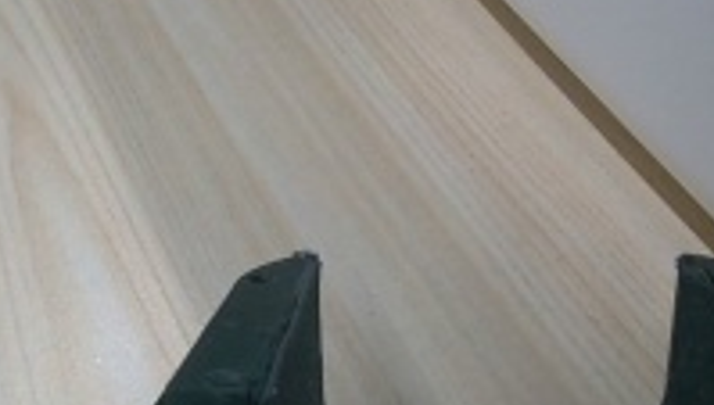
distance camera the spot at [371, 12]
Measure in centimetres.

~19.7 centimetres

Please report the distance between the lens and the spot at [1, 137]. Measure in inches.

~7.4 inches

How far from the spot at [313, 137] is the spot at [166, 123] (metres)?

~0.035 metres

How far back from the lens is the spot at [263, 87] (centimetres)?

~18.6 centimetres

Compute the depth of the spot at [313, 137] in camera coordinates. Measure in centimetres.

~17.5 centimetres

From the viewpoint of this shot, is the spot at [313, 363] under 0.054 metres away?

no

